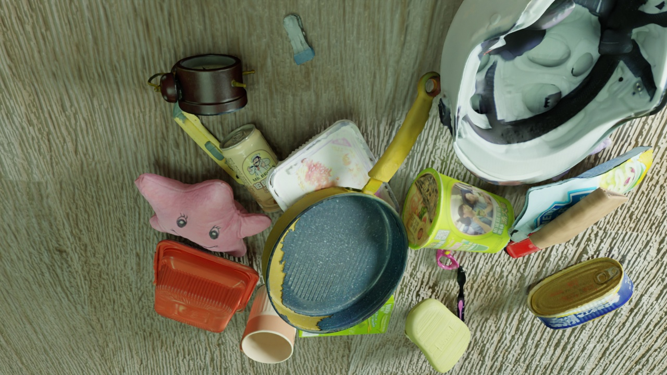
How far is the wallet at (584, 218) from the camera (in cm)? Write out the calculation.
Opposite edges: (537, 247), (617, 192)
True size: about 12.0 cm
Size in pixels = sqrt((617 - 537)^2 + (247 - 192)^2) = 97 px
Focal length: about 480 px
Depth = focal length * true size / size in pixels = 480 * 12.0 / 97 = 59.4 cm
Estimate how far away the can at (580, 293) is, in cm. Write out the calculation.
Opposite edges: (532, 313), (624, 272)
True size: about 15.5 cm
Size in pixels = sqrt((624 - 532)^2 + (313 - 272)^2) = 101 px
Depth = focal length * true size / size in pixels = 480 * 15.5 / 101 = 73.7 cm
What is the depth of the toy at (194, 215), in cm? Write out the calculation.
Opposite edges: (134, 181), (265, 230)
True size: about 19.9 cm
Size in pixels = sqrt((265 - 134)^2 + (230 - 181)^2) = 140 px
Depth = focal length * true size / size in pixels = 480 * 19.9 / 140 = 68.2 cm
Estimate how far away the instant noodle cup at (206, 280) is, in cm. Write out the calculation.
Opposite edges: (153, 260), (252, 293)
True size: about 16.6 cm
Size in pixels = sqrt((252 - 153)^2 + (293 - 260)^2) = 104 px
Depth = focal length * true size / size in pixels = 480 * 16.6 / 104 = 76.6 cm
